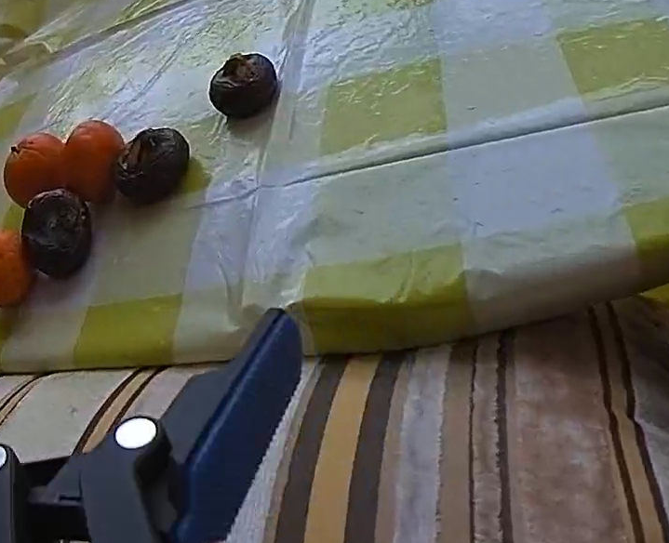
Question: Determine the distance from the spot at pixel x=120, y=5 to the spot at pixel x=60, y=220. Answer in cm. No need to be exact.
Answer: 33 centimetres.

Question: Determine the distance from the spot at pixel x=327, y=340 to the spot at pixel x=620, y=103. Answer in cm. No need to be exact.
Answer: 15 centimetres.

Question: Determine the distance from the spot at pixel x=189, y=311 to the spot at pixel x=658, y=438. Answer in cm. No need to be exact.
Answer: 18 centimetres.

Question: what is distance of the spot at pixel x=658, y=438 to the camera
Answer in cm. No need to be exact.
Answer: 16 centimetres.

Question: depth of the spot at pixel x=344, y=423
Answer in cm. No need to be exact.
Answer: 17 centimetres.

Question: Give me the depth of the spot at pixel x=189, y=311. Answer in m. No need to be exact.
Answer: 0.22 metres.

